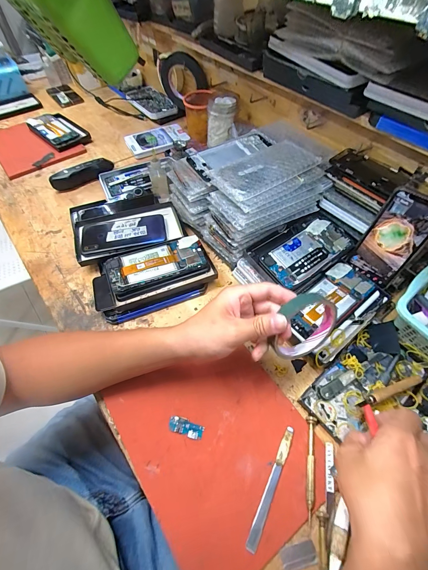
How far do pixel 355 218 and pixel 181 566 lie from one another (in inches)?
20.19

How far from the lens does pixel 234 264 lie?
47.5 cm

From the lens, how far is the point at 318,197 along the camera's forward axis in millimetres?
463

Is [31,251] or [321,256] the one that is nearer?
[321,256]

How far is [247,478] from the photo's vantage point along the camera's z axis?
31.6 centimetres

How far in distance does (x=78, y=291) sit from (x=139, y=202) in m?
0.21

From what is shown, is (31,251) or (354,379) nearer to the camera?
(354,379)

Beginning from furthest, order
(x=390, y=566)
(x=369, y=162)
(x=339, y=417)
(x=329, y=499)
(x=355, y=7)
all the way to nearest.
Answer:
(x=369, y=162) > (x=339, y=417) > (x=329, y=499) > (x=390, y=566) > (x=355, y=7)

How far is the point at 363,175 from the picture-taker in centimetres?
48.0

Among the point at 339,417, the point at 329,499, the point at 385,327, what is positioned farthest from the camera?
the point at 385,327

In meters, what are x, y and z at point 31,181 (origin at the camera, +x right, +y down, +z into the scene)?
(-0.419, -0.238, 0.604)

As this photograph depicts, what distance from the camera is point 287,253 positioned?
447 millimetres

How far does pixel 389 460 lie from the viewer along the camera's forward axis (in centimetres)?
23.6

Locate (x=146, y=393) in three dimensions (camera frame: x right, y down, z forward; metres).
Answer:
(-0.092, 0.147, 0.364)

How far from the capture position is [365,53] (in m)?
0.32

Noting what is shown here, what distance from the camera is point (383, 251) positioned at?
0.43 m

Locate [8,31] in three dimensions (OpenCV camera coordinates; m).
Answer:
(-0.691, -0.854, 0.876)

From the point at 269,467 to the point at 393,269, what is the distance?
1.116 ft

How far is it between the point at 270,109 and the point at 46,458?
2.590 ft

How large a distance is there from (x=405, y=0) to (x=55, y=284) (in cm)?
51.7

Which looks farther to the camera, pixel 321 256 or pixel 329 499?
pixel 321 256

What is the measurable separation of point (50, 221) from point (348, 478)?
620mm

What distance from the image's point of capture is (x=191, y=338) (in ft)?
0.95
